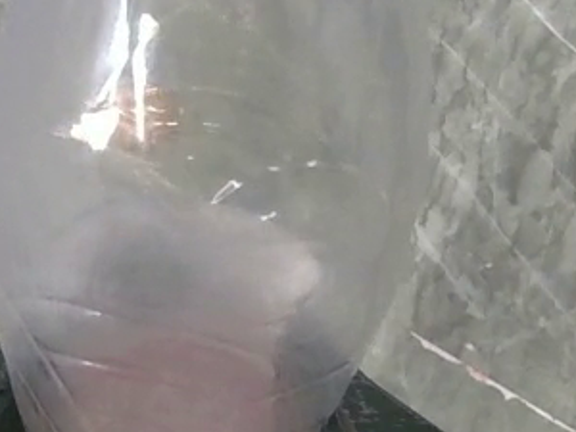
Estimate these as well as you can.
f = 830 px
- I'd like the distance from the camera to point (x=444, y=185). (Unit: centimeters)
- Roughly 38.4 centimeters.
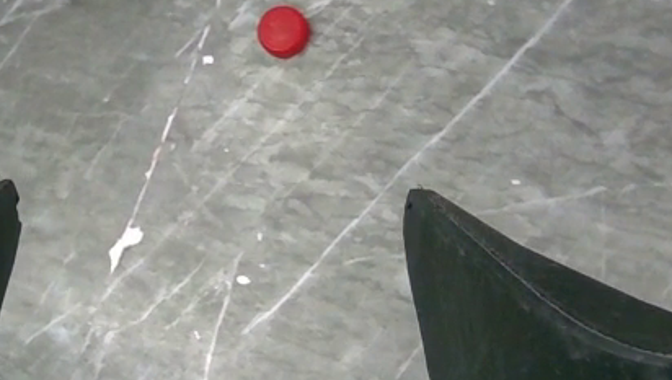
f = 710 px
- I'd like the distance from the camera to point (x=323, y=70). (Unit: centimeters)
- Roughly 44.0 centimeters.
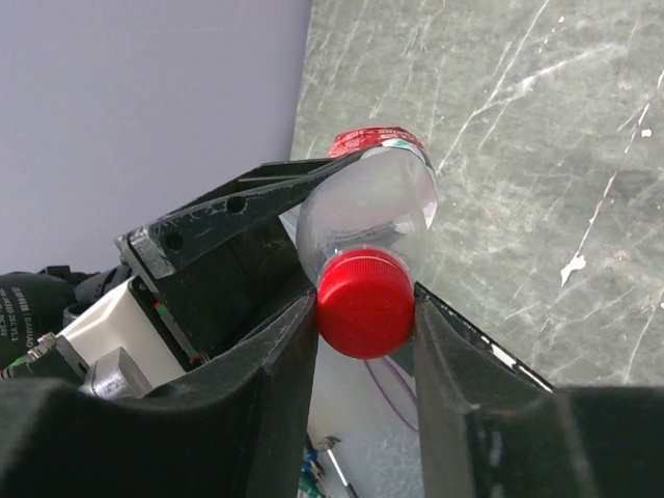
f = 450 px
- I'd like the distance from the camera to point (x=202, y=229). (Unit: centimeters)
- Roughly 20.1 centimeters.
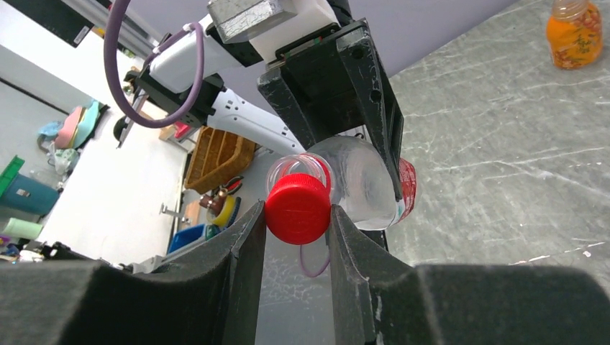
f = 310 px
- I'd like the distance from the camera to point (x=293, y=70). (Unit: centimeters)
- Roughly 22.6 centimeters.
